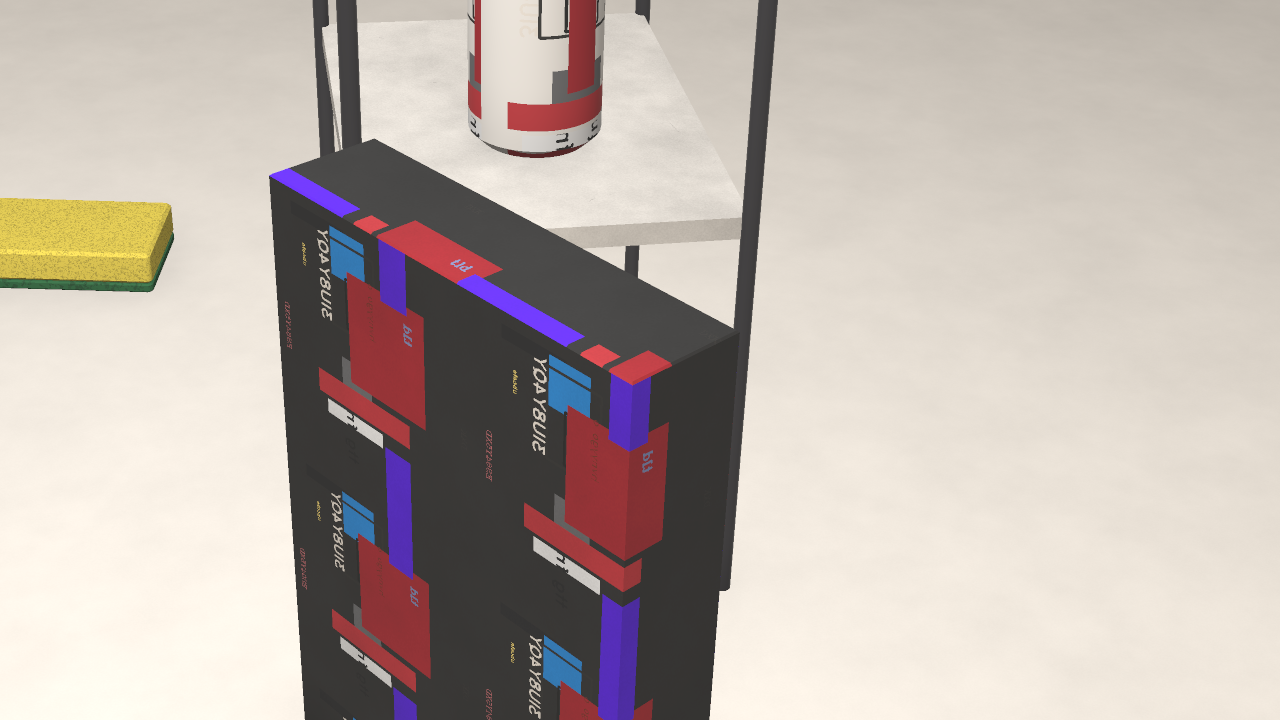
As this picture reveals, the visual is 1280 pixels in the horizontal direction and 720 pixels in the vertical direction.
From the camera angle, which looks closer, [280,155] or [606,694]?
[606,694]

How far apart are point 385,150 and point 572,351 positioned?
0.533 feet

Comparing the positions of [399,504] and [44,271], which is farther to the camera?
[44,271]

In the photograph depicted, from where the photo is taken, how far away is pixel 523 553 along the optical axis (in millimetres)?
700

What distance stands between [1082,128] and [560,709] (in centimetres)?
89.1

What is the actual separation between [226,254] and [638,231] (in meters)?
0.47

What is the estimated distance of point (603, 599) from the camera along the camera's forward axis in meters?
0.67

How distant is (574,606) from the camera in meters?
0.69

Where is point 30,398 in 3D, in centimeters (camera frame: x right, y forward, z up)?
(-34.4, 110.0, -2.2)

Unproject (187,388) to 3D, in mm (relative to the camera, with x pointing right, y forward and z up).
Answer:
(-259, 1115, -16)

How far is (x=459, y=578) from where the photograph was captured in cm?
73.8

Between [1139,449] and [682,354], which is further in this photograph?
[1139,449]

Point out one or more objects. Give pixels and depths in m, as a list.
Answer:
- sponge (83,244): 1.200 m

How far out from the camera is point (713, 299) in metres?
1.23

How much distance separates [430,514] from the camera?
0.74 metres

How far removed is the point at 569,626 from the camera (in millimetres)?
695

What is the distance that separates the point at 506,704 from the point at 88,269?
22.33 inches

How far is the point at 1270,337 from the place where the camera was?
1215 millimetres
